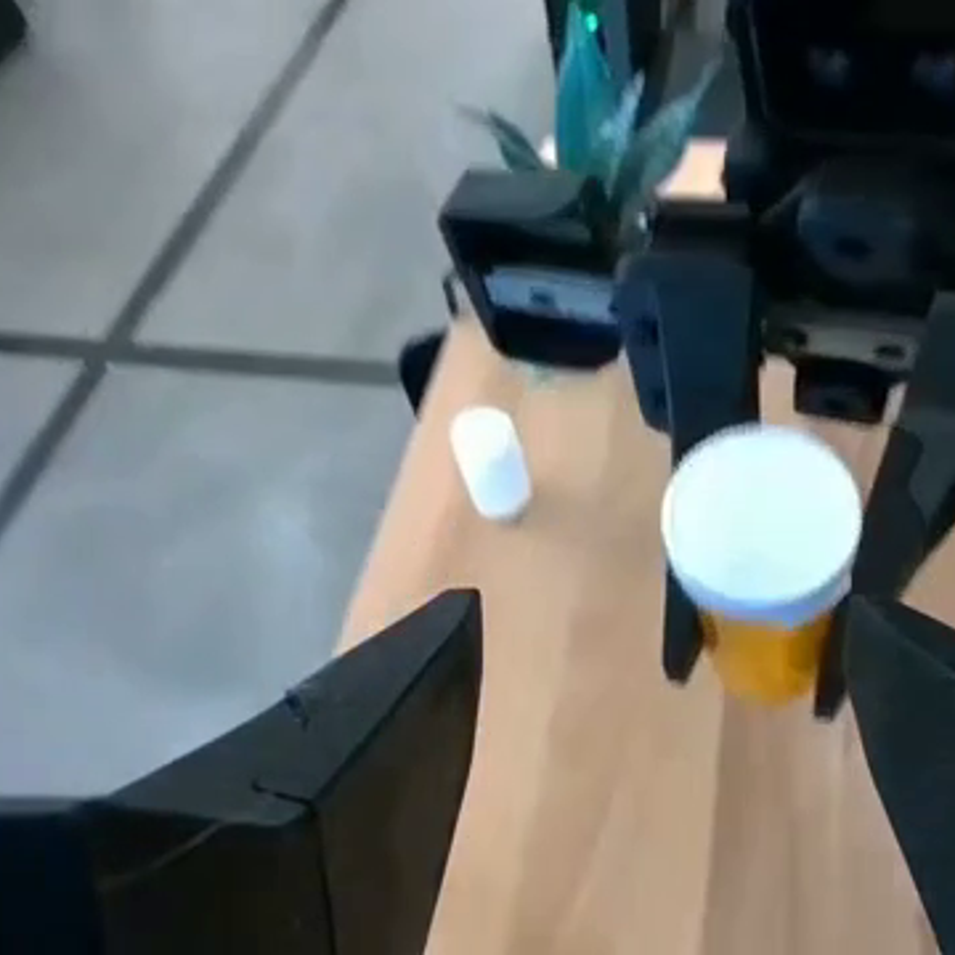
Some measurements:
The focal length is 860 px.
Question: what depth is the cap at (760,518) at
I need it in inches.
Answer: Approx. 4.5 inches

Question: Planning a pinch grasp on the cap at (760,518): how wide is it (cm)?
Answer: Approx. 2.6 centimetres

